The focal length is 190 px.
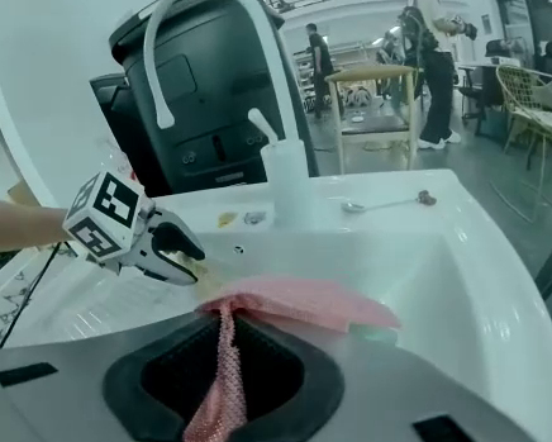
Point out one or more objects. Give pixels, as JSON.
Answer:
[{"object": "pink mesh scrubber", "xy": [303, 302]}]

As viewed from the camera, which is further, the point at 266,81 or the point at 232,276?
the point at 266,81

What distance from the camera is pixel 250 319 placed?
9.1 centimetres

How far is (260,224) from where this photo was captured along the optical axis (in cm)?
30.8

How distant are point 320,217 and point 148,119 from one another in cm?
66.7

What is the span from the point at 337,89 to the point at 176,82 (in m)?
0.696

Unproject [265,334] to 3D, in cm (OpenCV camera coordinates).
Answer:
(-0.3, 4.8, 7.5)

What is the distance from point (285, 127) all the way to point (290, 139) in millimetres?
16

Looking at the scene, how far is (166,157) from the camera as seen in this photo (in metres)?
0.603

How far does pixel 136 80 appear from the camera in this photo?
45.1cm

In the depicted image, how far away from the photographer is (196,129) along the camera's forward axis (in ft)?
1.779

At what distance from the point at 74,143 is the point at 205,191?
37.8 centimetres

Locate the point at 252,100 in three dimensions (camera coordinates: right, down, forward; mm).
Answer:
(-55, -352, 502)

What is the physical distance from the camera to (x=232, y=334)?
0.308 feet

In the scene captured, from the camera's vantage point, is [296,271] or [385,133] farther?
[385,133]

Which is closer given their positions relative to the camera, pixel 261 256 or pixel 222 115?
pixel 261 256

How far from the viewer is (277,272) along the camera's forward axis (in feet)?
1.039

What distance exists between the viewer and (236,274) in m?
0.348
